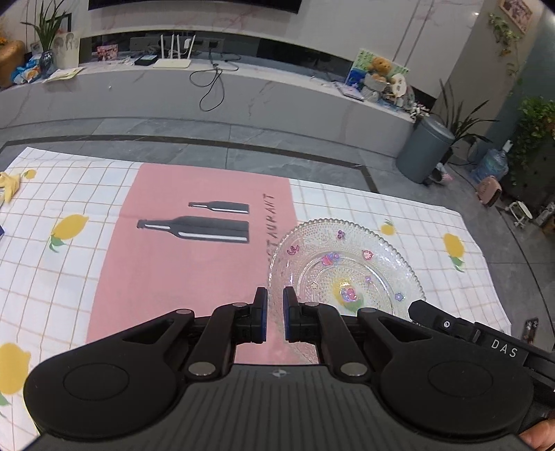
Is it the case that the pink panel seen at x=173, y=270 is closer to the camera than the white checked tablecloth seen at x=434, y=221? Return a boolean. True
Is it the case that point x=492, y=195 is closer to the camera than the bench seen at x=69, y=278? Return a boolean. False
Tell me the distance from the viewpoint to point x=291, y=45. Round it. Around 123 cm.
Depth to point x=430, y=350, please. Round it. Around 6 cm.
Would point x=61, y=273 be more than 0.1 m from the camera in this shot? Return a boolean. True
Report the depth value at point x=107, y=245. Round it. Around 31 cm.
